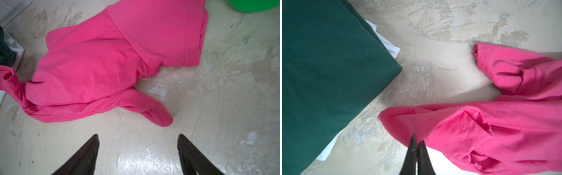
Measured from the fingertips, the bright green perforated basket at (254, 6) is twenty-one centimetres away.
